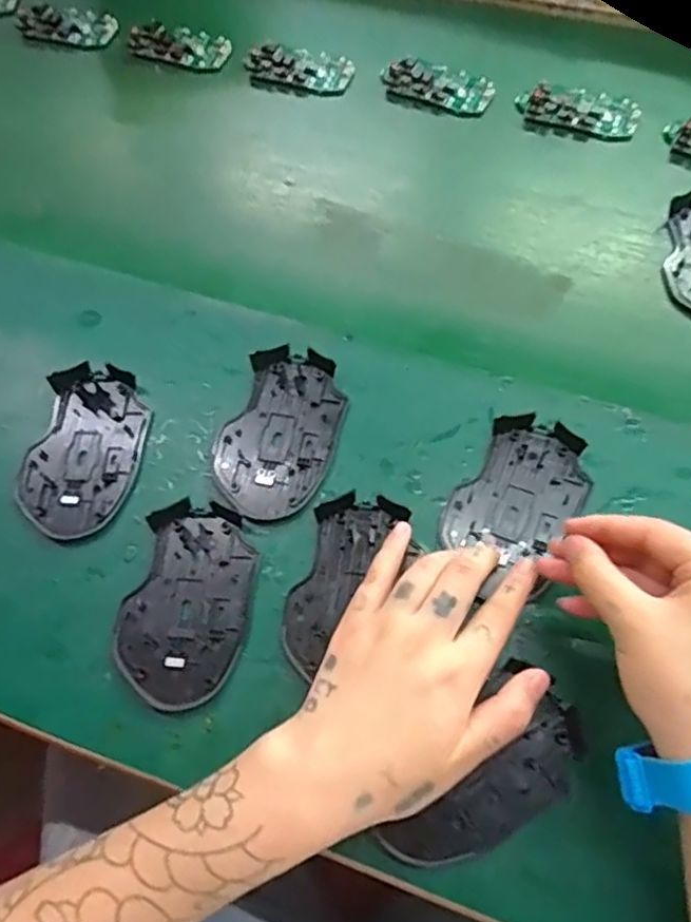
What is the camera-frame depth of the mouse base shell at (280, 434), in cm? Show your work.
Opposite edges: (314, 350), (246, 519)
Physical size parallel to the image plane ≈ 11.7 cm
Size in pixels = √((314 - 246)² + (519 - 350)²) = 182 px
Focal length ≈ 650 px
Depth = focal length · physical size / size in pixels = 650 · 11.7 / 182 = 41.8 cm
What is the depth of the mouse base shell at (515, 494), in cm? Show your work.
Opposite edges: (576, 435), (479, 599)
Physical size parallel to the image plane ≈ 11.5 cm
Size in pixels = √((576 - 479)² + (599 - 435)²) = 191 px
Depth = focal length · physical size / size in pixels = 650 · 11.5 / 191 = 39.1 cm
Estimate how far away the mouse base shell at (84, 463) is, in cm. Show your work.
Opposite edges: (110, 363), (55, 541)
Physical size parallel to the image plane ≈ 12.0 cm
Size in pixels = √((110 - 55)² + (541 - 363)²) = 186 px
Depth = focal length · physical size / size in pixels = 650 · 12.0 / 186 = 41.9 cm
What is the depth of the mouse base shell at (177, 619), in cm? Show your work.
Opposite edges: (219, 504), (154, 709)
Physical size parallel to the image plane ≈ 12.5 cm
Size in pixels = √((219 - 154)² + (709 - 504)²) = 215 px
Depth = focal length · physical size / size in pixels = 650 · 12.5 / 215 = 37.8 cm
